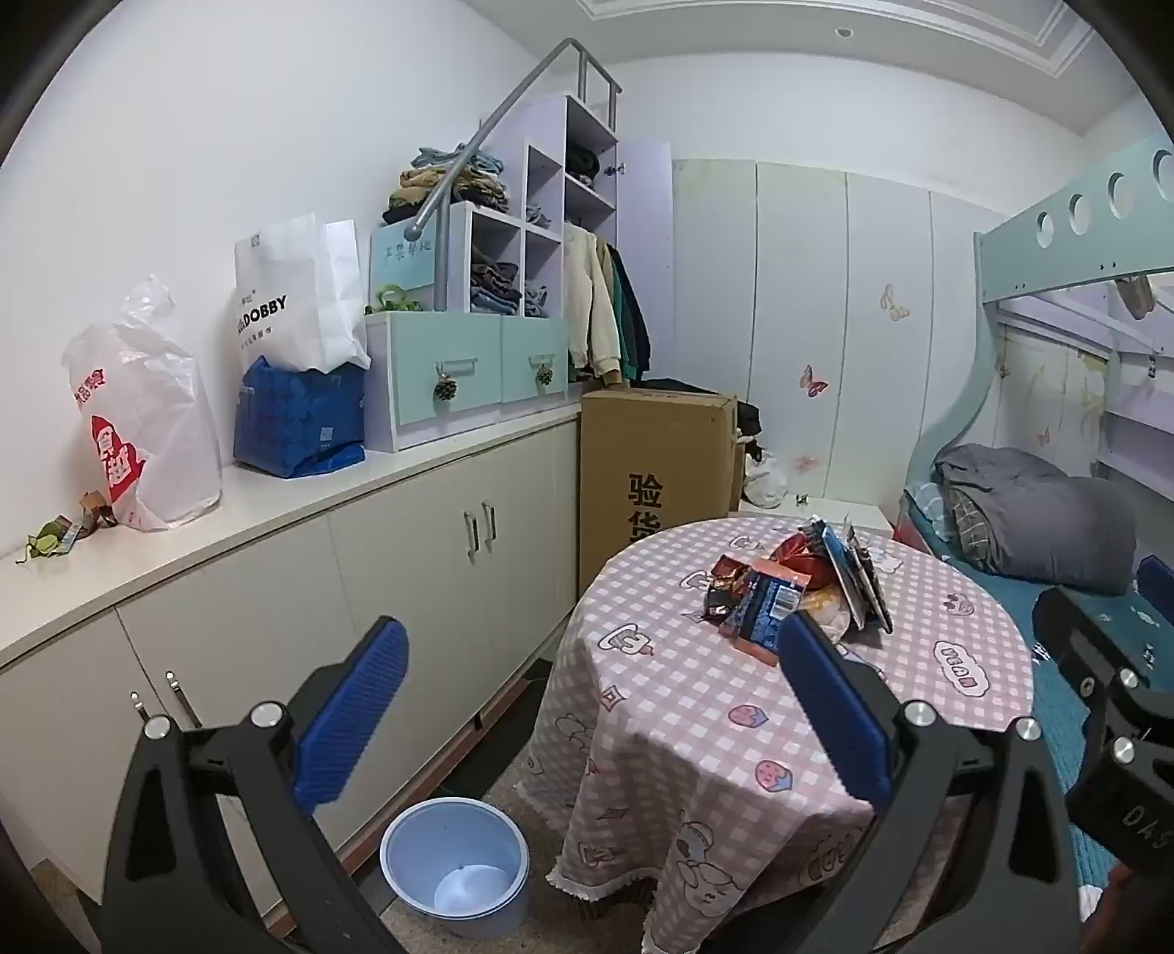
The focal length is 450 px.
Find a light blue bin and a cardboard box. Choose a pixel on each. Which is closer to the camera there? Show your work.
Light blue bin: pixel (454, 859), depth ≈ 65.6 cm
Cardboard box: pixel (654, 452), depth ≈ 131.3 cm
Comparison: 65.6 < 131.3
Answer: light blue bin
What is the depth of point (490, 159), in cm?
102.6
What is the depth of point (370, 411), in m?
0.87
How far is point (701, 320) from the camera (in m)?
1.79
